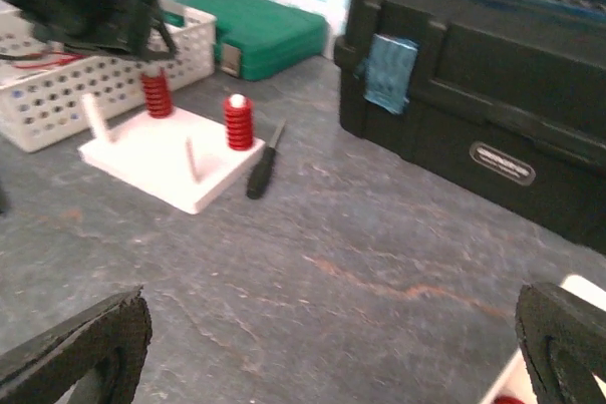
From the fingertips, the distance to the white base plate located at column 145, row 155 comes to 36 centimeters.
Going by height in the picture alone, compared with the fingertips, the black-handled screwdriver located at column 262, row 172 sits higher.
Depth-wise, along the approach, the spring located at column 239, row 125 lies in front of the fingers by 31 centimeters.
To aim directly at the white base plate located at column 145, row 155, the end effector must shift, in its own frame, down.
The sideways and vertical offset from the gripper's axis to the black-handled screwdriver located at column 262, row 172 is 6 centimeters to the left and 11 centimeters down.
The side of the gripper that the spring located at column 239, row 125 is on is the left.
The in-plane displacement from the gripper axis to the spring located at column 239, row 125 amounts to 9 centimeters to the left and 6 centimeters down.
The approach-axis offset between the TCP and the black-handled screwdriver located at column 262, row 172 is 29 centimeters.
